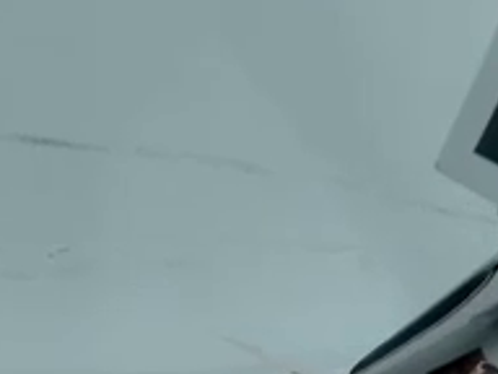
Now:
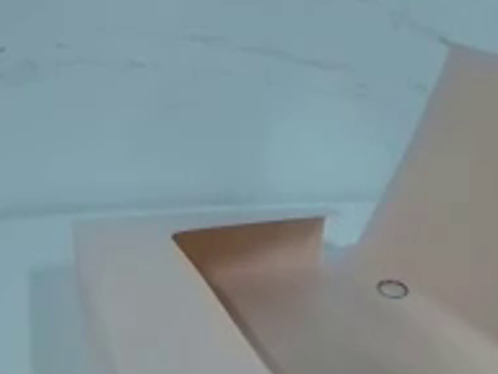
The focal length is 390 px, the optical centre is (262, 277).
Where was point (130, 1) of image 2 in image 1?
[175, 207]
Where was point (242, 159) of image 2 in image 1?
[268, 334]
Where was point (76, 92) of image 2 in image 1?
[128, 284]
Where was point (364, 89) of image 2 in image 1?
[374, 262]
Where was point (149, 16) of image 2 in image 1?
[190, 220]
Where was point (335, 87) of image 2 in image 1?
[349, 263]
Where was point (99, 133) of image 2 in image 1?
[147, 318]
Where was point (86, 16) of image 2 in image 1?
[138, 221]
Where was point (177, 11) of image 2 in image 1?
[213, 214]
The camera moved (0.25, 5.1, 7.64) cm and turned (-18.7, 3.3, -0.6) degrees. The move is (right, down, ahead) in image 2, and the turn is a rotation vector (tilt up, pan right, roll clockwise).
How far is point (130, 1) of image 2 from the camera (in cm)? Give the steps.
Match in image 1: (175, 207)
Lens distortion: too large to triangulate
Depth by eye ≈ 35.8 cm
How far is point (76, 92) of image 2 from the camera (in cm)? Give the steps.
Match in image 1: (128, 284)
Lens distortion: too large to triangulate
Depth by eye ≈ 37.4 cm
